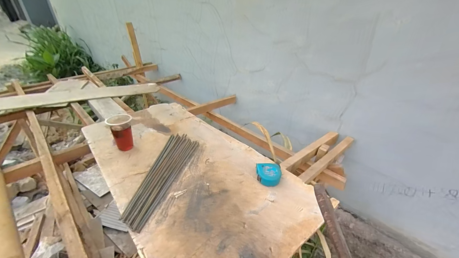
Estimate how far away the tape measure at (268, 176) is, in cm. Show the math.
Opposite edges: (256, 173), (281, 173)
Actual span: about 8.5 cm
Span in the image = 281 - 256 = 25 px
Focal length: about 200 px
Distance from the camera = focal length * actual span / span in the image = 200 * 8.5 / 25 = 68.0 cm
